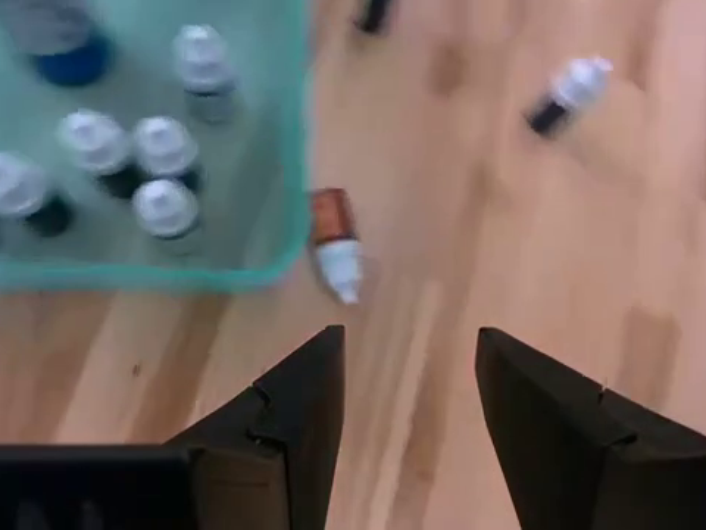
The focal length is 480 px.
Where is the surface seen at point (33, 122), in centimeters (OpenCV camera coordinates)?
(-13.6, -6.0, 20.8)

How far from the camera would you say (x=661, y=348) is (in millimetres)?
231

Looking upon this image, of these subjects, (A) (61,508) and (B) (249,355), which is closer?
(A) (61,508)

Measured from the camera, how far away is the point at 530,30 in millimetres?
265

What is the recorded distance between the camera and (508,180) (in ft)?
0.787

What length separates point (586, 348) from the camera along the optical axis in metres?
0.225

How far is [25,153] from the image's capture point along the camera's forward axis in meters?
0.205

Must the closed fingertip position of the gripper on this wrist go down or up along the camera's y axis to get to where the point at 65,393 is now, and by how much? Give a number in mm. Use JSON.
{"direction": "down", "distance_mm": 29}

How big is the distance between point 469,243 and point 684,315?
122 millimetres

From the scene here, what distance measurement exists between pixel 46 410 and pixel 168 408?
0.044 m

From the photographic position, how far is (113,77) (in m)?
0.219

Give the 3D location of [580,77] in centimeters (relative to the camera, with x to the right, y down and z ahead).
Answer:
(10.2, -8.4, 20.8)

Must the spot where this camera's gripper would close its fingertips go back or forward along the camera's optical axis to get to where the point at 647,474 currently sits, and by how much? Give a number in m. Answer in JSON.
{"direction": "back", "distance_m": 0.059}

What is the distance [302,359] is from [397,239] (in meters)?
0.143

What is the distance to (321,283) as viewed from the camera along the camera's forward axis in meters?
0.212

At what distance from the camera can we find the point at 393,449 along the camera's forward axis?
20.0 centimetres

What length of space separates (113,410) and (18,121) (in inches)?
5.05

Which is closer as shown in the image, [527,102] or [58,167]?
[58,167]

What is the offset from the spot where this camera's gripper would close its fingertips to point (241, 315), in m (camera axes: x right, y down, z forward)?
(-0.062, 0.001, 0.095)

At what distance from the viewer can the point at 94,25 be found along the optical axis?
207mm

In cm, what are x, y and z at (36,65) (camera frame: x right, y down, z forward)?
(-13.2, -8.3, 20.5)

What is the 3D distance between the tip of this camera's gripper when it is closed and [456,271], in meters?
0.121

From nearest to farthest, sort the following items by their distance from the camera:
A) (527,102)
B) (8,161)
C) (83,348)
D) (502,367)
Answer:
1. (502,367)
2. (8,161)
3. (83,348)
4. (527,102)

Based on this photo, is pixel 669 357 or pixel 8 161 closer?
pixel 8 161

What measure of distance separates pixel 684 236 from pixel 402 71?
17.6cm

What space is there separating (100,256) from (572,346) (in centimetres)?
21.5

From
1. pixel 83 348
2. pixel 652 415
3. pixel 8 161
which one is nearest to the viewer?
pixel 652 415
